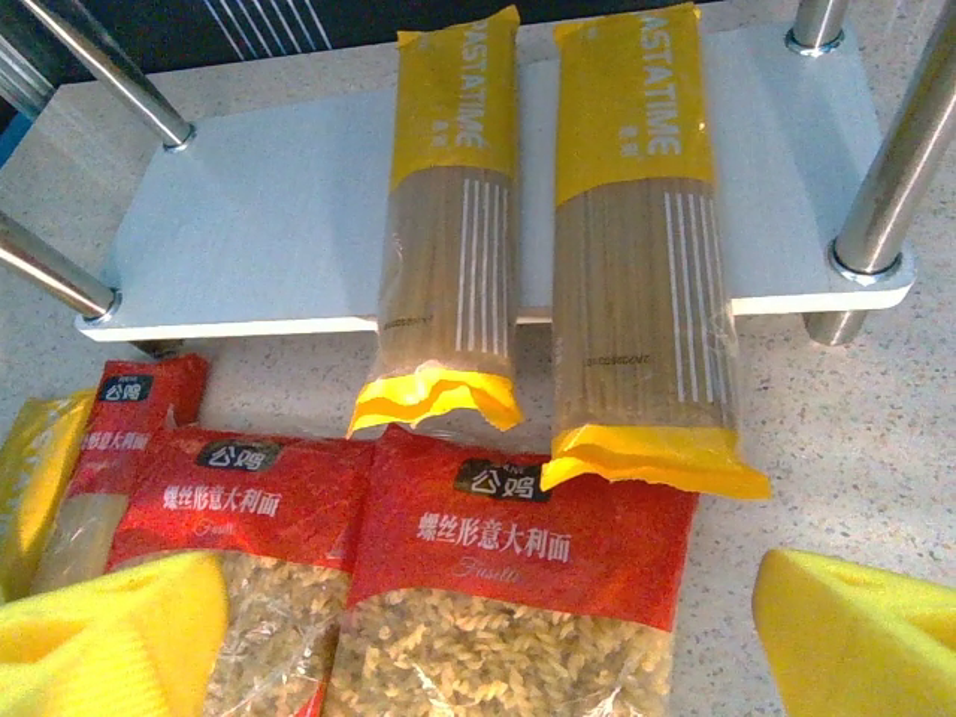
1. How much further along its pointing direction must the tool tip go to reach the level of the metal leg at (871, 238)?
17.6 cm.
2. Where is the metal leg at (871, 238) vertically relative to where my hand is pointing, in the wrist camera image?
1.2 cm up.
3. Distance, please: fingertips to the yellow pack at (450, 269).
21.5 cm.
